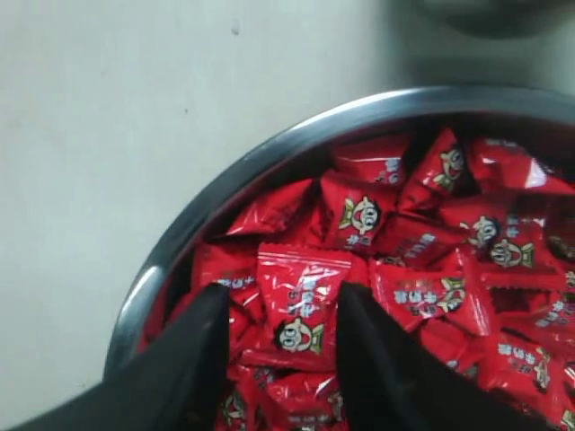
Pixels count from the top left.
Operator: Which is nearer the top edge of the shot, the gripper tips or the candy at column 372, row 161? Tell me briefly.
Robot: The candy at column 372, row 161 is nearer the top of the shot than the gripper tips.
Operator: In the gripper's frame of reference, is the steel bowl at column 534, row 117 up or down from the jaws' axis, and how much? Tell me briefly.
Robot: Should be 47 mm up.
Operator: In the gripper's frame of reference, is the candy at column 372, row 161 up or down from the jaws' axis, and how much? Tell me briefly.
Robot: Should be 30 mm up.
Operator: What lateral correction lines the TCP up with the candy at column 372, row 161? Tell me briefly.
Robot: Close to 31 mm right.
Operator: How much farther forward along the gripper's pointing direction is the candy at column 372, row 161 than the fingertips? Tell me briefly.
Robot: Roughly 44 mm.
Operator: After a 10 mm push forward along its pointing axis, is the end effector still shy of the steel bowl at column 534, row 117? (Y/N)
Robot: Y
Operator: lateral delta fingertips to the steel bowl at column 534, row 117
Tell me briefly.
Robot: Estimate: 75 mm right.
